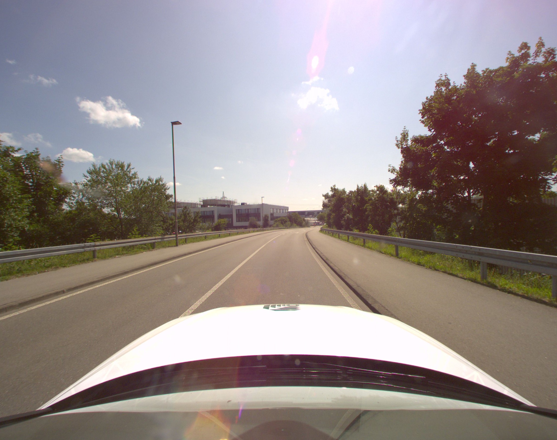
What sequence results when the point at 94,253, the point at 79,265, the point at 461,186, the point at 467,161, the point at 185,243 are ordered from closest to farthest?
the point at 79,265, the point at 94,253, the point at 461,186, the point at 467,161, the point at 185,243

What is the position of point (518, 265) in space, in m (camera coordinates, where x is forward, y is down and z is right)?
(3.97, 0.81, 4.31)

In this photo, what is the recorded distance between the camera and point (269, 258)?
9.62 metres

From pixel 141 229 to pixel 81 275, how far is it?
338 inches

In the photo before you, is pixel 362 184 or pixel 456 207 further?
pixel 362 184

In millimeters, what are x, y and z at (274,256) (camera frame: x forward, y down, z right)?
(10157, 1669, -198)

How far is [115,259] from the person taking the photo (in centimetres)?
936

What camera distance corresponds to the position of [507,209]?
1058 cm

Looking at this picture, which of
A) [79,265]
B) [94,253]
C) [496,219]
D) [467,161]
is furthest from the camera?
[467,161]

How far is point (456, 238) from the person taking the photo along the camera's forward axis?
12.5 meters

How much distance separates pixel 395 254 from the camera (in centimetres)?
897

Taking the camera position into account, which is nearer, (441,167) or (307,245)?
(441,167)

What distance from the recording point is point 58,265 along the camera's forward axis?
7482 millimetres

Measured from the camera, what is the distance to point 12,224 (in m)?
7.63

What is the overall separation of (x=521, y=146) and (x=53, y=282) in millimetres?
18206

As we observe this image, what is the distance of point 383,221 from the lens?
20.7 m

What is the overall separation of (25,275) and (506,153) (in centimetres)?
1928

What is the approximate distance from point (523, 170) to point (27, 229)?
19.4 metres

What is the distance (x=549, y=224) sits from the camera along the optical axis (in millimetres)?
8452

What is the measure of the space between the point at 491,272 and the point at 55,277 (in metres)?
11.6

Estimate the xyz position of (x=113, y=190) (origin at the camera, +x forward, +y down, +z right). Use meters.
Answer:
(12.88, -1.68, -9.58)

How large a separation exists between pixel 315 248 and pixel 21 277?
445 inches

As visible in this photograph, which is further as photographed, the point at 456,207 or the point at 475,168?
the point at 456,207
